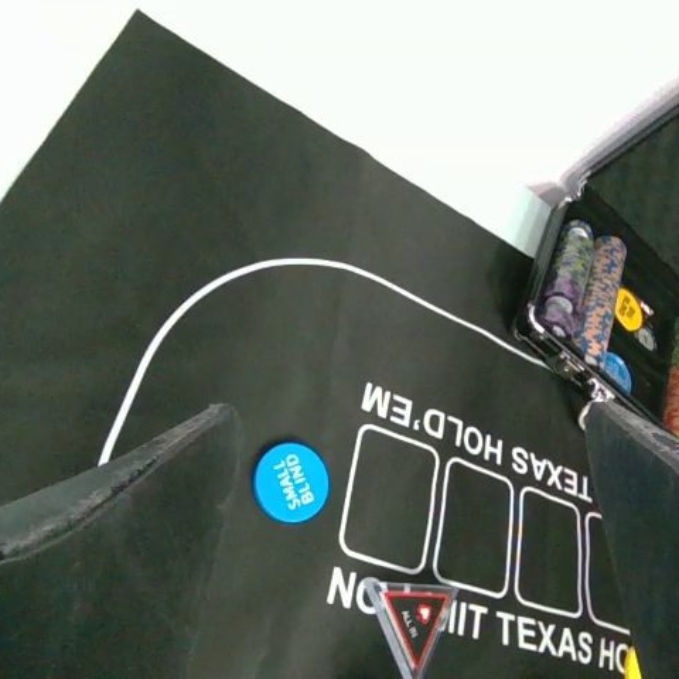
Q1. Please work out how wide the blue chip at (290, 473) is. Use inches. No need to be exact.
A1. 2 in

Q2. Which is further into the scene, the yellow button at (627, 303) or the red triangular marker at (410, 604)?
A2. the yellow button

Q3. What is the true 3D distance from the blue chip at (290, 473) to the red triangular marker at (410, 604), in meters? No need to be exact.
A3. 0.12 m

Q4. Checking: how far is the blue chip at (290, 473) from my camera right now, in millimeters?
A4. 392 mm

